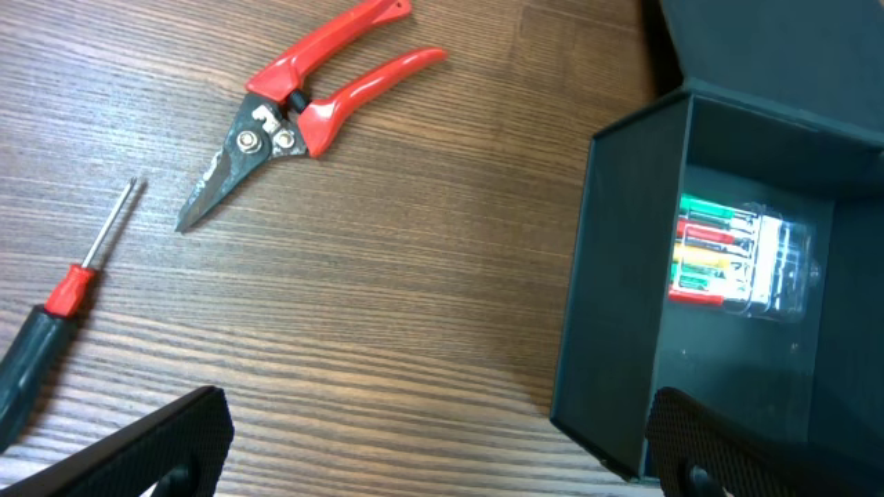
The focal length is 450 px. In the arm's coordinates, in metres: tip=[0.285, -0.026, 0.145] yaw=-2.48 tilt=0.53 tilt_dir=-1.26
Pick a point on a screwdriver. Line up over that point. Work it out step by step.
Screwdriver: at (47, 330)
Going straight down, the gripper lands at: (383, 318)
Gap right in the image ≈ -0.157 m
Gap up in the image ≈ -0.003 m
Image right, in the arm's axes = (cos(yaw), sin(yaw)) = (cos(-2.48), sin(-2.48)) = (-0.789, -0.614)
Image up, in the arm's axes = (-sin(yaw), cos(yaw)) = (0.614, -0.789)
Move = gap right × image right + gap up × image up = -0.157 × (-0.789, -0.614) + (-0.003) × (0.614, -0.789) = (0.122, 0.099) m
Goal = tip + move = (0.285, -0.026) + (0.122, 0.099) = (0.407, 0.073) m
Length of the move = √(0.122² + 0.099²) = 0.157 m
Lined up before moving (within 0.02 m)? 0.157 ≥ 0.02, so no
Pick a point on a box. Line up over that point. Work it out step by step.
Box: at (763, 135)
Going straight down, the gripper lands at: (383, 318)
Gap right in the image ≈ 0.195 m
Gap up in the image ≈ 0.100 m
Image right, in the arm's axes = (cos(yaw), sin(yaw)) = (cos(-2.48), sin(-2.48)) = (-0.789, -0.614)
Image up, in the arm's axes = (-sin(yaw), cos(yaw)) = (0.614, -0.789)
Move = gap right × image right + gap up × image up = 0.195 × (-0.789, -0.614) + 0.100 × (0.614, -0.789) = (-0.092, -0.199) m
Goal = tip + move = (0.285, -0.026) + (-0.092, -0.199) = (0.193, -0.225) m
Length of the move = √((-0.092)² + (-0.199)²) = 0.219 m
Lined up before moving (within 0.02 m)? 0.219 ≥ 0.02, so no
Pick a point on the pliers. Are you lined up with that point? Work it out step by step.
Pliers: at (268, 137)
Going straight down, the gripper lands at: (383, 318)
Gap right in the image ≈ -0.062 m
Gap up in the image ≈ 0.095 m
Image right, in the arm's axes = (cos(yaw), sin(yaw)) = (cos(-2.48), sin(-2.48)) = (-0.789, -0.614)
Image up, in the arm's axes = (-sin(yaw), cos(yaw)) = (0.614, -0.789)
Move = gap right × image right + gap up × image up = -0.062 × (-0.789, -0.614) + 0.095 × (0.614, -0.789) = (0.107, -0.037) m
Goal = tip + move = (0.285, -0.026) + (0.107, -0.037) = (0.392, -0.063) m
Length of the move = √(0.107² + (-0.037)²) = 0.113 m
Lined up (within 0.02 m)? 0.113 ≥ 0.02, so no
